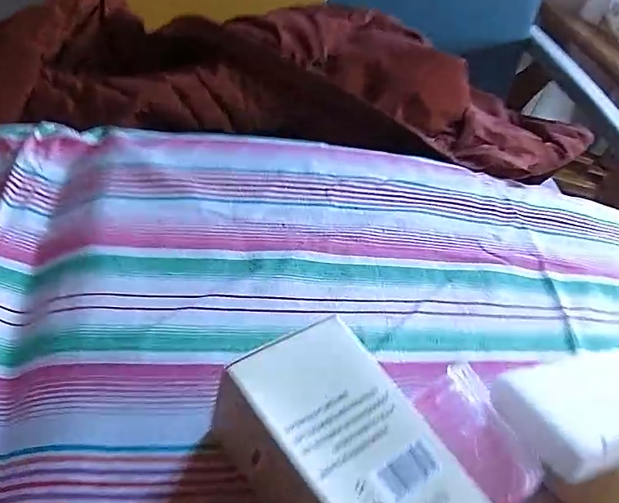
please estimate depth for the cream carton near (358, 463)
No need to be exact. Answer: I'd say 0.15 m.
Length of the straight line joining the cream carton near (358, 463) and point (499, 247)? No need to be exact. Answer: Best guess: 0.23 m.
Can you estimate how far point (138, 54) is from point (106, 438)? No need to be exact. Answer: It's about 0.37 m.
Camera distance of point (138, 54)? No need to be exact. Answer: Looks like 0.43 m.
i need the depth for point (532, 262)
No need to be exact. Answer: Point (532, 262) sits about 0.33 m away.
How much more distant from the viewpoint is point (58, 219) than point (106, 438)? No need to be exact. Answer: Looks like 0.09 m.
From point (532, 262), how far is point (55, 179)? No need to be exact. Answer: Around 0.33 m.
